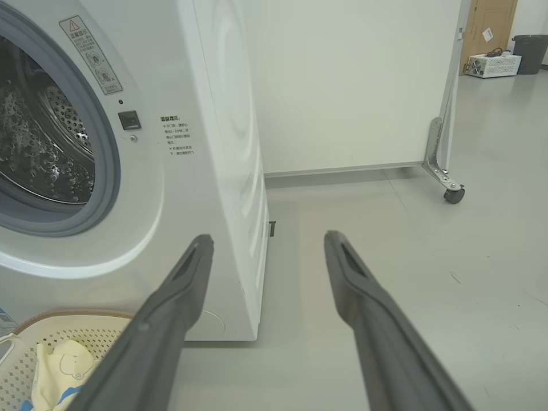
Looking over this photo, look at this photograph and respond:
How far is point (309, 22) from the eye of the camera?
0.79 m

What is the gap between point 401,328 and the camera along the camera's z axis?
0.07 metres

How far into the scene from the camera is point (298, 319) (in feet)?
2.00

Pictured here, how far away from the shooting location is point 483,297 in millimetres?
608

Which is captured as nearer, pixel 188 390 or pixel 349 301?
pixel 349 301

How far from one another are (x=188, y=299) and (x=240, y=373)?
53.1 cm

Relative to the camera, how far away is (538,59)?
7.634ft

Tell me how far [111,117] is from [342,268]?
13.56 inches

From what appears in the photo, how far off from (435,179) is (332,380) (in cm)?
82.9

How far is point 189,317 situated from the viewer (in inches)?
3.29

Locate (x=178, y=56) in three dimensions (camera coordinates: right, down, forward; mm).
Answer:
(-95, -148, 277)

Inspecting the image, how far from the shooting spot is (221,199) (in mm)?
369

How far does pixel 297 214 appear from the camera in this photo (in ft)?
3.10

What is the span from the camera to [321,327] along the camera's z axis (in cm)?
59.2

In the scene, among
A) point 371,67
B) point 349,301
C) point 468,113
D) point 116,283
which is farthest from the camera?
point 468,113

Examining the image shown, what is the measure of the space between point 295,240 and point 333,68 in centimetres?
52.9

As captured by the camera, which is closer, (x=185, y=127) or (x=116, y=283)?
(x=185, y=127)

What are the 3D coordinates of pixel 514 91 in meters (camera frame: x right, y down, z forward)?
(1.619, -0.769, 1.869)

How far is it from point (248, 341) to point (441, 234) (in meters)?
0.59

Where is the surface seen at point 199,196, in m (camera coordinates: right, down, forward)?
(-0.097, -0.012, 0.366)

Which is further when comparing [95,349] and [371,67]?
[371,67]

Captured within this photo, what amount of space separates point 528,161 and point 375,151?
2.042 ft

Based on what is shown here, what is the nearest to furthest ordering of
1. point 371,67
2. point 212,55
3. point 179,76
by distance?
point 179,76, point 212,55, point 371,67
